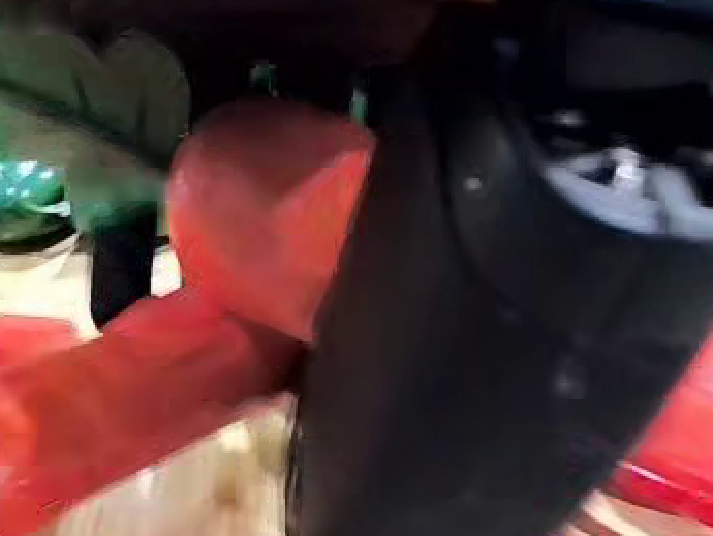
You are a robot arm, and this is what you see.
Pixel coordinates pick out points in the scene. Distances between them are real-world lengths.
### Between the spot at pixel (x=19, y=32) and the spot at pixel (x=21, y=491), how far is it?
About 0.059 meters.

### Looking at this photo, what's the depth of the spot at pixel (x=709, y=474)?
About 0.108 meters.

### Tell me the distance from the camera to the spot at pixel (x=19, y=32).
About 0.073 meters.

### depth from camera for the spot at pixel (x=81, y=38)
About 0.075 meters.

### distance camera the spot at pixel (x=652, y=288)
About 0.050 meters.

